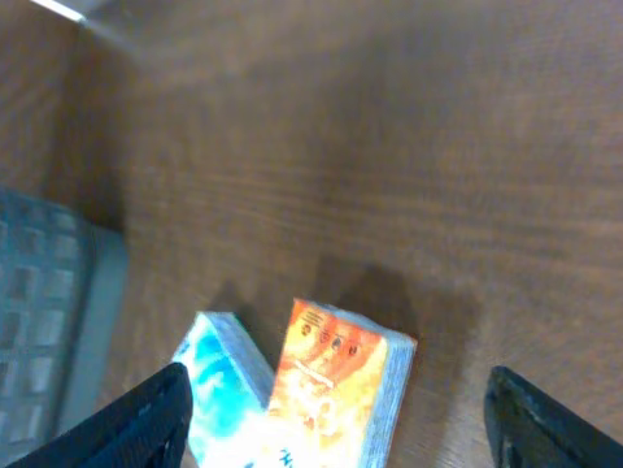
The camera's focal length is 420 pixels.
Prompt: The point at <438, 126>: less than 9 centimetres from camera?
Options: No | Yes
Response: No

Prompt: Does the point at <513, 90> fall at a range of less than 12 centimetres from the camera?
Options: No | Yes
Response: No

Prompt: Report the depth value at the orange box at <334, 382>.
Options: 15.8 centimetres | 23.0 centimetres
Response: 15.8 centimetres

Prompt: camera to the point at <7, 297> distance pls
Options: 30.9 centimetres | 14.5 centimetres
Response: 30.9 centimetres

